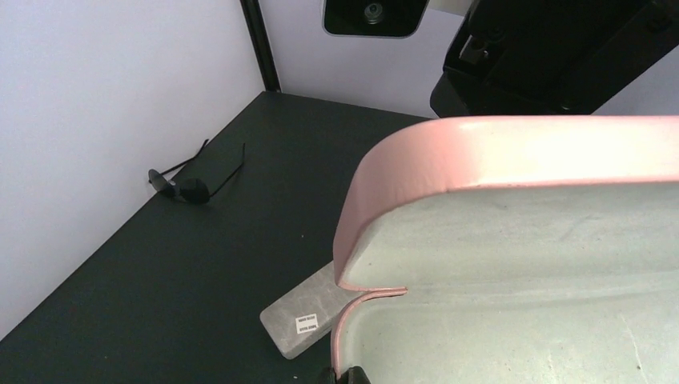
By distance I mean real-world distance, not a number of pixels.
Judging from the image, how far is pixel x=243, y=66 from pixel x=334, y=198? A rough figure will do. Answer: about 430 mm
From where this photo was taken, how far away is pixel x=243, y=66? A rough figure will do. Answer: about 813 mm
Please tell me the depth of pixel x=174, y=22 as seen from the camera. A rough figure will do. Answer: about 621 mm
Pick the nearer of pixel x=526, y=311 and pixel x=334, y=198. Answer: pixel x=526, y=311
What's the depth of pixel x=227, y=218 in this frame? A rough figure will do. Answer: about 600 mm
